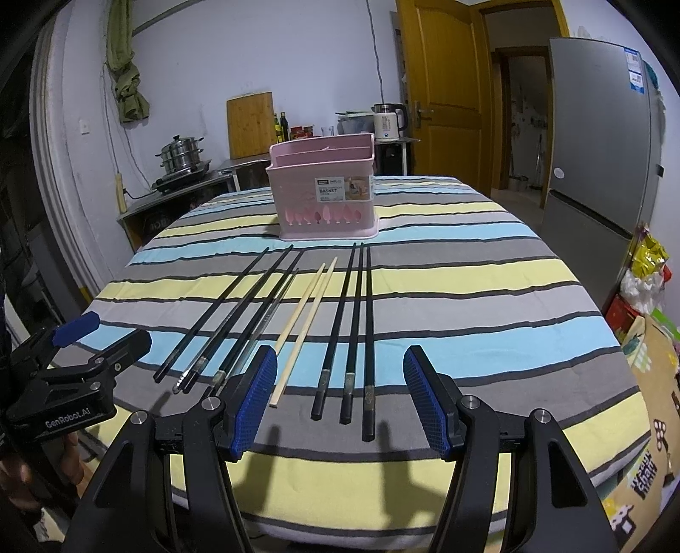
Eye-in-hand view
> Does the camera see point [560, 238] from a shorter distance than point [510, 325]?
no
> Does the camera see point [457, 485] from a shorter distance than the striped bench at pixel [489, 306]?
yes
> Does the camera see point [544, 244] from a shorter distance than point [168, 187]?
yes
> Does the camera see point [537, 150] from a shorter distance than point [413, 479]?
no
> how far apart point [457, 485] and point [560, 238]
(Unit: meters)
1.304
> How far apart, point to point, are point [537, 150] and the striped bench at pixel [489, 306]? (Unit: meters)
4.303
